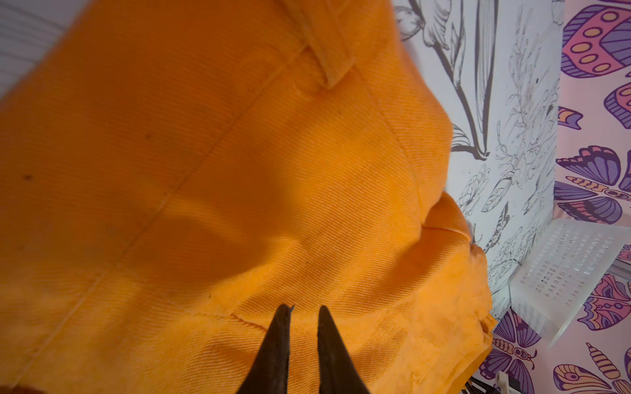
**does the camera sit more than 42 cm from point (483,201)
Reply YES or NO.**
NO

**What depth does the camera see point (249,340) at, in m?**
0.121 m

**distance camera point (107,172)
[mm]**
64 mm

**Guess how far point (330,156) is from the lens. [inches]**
3.4 in

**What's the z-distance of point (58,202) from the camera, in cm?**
6.3 cm

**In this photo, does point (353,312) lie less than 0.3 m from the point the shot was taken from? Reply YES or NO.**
YES

